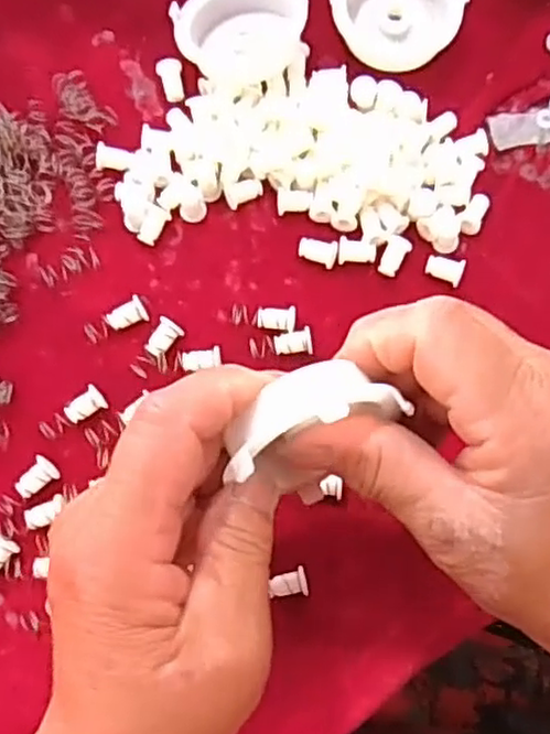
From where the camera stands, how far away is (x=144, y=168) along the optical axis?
333 mm

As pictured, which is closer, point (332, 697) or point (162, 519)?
point (162, 519)

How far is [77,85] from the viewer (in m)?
0.344

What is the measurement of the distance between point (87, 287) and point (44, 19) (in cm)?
13.9

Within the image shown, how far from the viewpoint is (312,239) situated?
32.1 cm

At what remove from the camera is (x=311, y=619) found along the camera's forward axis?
0.921ft

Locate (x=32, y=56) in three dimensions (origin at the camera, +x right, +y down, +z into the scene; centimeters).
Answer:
(-11.2, -14.2, 36.1)

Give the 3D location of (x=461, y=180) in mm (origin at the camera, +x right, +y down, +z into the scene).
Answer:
(84, -82, 328)

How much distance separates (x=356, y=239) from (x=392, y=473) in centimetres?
14.6

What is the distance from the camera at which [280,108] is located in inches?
13.09

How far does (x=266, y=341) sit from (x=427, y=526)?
129 millimetres

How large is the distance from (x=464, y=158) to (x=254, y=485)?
0.199 m

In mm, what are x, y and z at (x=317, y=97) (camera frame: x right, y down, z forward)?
(20, -118, 336)

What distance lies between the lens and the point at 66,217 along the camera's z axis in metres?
0.330

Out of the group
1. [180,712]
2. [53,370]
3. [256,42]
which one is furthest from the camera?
[256,42]

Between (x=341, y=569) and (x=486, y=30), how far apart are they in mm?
262

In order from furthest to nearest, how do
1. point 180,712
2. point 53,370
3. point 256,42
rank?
point 256,42 > point 53,370 > point 180,712

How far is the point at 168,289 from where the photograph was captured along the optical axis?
323mm

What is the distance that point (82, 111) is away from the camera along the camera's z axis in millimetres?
339

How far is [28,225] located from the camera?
0.328m

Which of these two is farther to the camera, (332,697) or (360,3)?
(360,3)

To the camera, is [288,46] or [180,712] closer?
[180,712]

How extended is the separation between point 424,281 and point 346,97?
0.090 meters
